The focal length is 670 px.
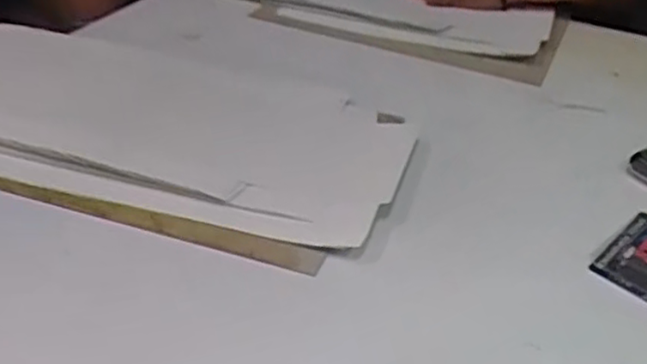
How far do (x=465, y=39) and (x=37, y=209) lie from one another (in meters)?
0.65

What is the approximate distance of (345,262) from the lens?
0.61m

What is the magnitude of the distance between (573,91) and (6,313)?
680mm

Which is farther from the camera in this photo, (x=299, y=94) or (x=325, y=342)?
(x=299, y=94)

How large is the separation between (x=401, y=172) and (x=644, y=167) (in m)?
0.27

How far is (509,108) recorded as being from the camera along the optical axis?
82.3 cm

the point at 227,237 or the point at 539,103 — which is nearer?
the point at 227,237

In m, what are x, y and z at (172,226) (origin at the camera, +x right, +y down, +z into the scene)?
(-0.141, 0.042, 0.654)

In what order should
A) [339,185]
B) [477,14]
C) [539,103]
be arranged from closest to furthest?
[339,185]
[539,103]
[477,14]

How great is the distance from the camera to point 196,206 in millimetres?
682

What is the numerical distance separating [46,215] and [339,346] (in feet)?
1.09

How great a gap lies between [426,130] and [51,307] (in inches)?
16.53

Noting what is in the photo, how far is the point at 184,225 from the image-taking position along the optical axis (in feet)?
2.14

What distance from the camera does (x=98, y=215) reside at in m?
0.68

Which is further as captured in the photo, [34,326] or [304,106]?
[304,106]

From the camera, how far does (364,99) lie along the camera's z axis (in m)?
0.82

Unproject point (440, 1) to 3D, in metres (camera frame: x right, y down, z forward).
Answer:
(0.190, -0.292, 1.073)

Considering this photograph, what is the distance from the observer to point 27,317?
1.953ft

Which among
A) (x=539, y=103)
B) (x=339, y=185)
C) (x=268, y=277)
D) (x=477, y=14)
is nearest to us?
(x=268, y=277)

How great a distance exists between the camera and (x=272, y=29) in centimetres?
113.8

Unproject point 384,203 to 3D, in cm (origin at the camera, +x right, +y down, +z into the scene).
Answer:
(6.0, 2.1, 65.0)

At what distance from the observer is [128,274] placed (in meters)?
0.62

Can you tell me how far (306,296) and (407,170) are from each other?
0.19 metres
